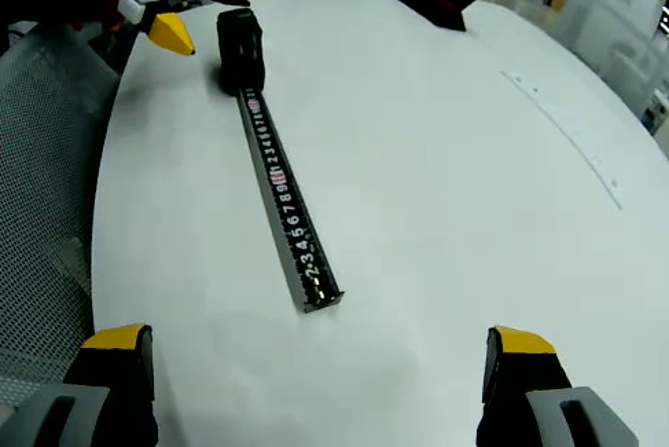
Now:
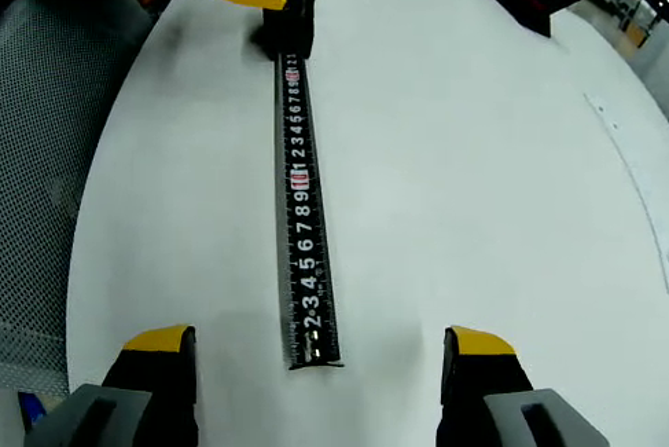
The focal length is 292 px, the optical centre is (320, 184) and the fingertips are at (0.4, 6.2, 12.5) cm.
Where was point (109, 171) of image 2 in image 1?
[112, 207]
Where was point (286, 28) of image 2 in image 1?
[240, 68]
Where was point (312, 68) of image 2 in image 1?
[268, 98]
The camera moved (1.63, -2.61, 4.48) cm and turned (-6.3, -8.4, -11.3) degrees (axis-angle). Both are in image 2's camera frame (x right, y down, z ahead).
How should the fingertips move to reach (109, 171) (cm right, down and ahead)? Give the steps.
Same point in image 1: (112, 207)
Lens distortion: large, but it has little effect on this depth
Without the rotation = (112, 207) rotated by (6.3, 8.4, 11.3) degrees = (172, 141)
Parallax in x = 172 − 109 = 63 px
Pixels from centre = 172 − 320 = -148 px
Depth = (focal length × move right − pixels from centre × move ahead) ÷ parallax = (292 × 1.63 − (-148) × 4.48) ÷ 63 = (475.96 − (-663.04)) ÷ 63 = 1139 ÷ 63 = 18.1 cm
Right of the camera ≈ -16.2 cm
Down from the camera ≈ -1.1 cm
From the fingertips = (right, down, depth) − fingertips = (-16.2, -1.1, 18.1) − (0.4, 6.2, 12.5) = (-16.6, -7.3, 5.6) cm
Is that point where the fingertips would close? no
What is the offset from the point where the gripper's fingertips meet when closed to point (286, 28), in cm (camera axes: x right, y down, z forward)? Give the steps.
Same point in image 1: (240, 68)
Lens distortion: large, but it has little effect on this depth
Without the rotation = (240, 68) rotated by (6.3, 8.4, 11.3) degrees = (309, 23)
Parallax in x = 309 − 286 = 23 px
Pixels from centre = 309 − 320 = -11 px
Depth = (focal length × move right − pixels from centre × move ahead) ÷ parallax = (292 × 1.63 − (-11) × 4.48) ÷ 23 = (475.96 − (-49.28)) ÷ 23 = 525.24 ÷ 23 = 22.8 cm
Right of the camera ≈ -3.0 cm
Down from the camera ≈ -13.7 cm
From the fingertips = (right, down, depth) − fingertips = (-3.0, -13.7, 22.8) − (0.4, 6.2, 12.5) = (-3.4, -19.9, 10.3) cm
Is that point where the fingertips would close? no
